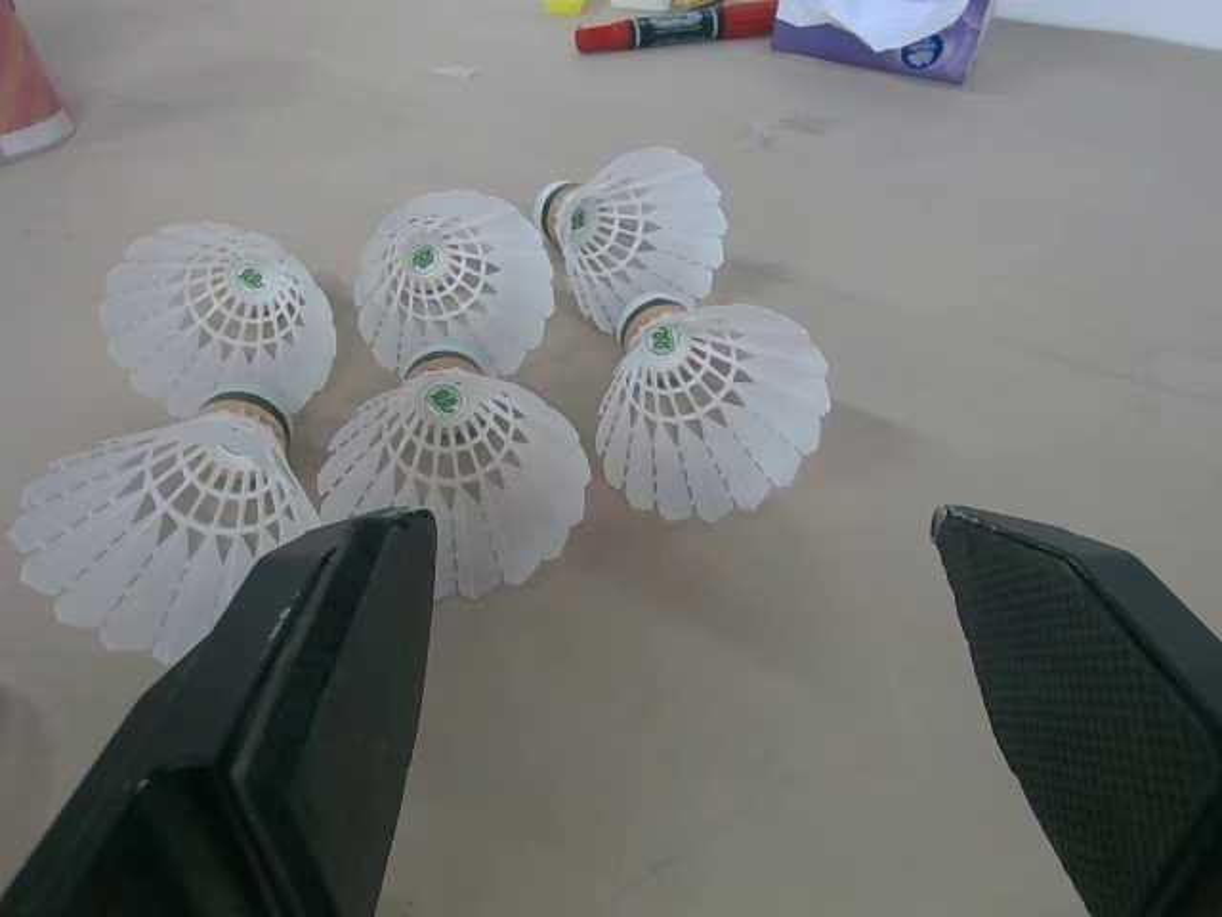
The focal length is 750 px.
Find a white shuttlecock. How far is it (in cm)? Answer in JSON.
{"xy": [638, 230], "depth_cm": 25.5}
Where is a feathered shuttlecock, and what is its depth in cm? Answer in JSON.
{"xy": [461, 444], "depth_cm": 19.1}
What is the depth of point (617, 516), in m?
0.205
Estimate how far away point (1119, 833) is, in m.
0.066
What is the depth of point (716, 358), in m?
0.208
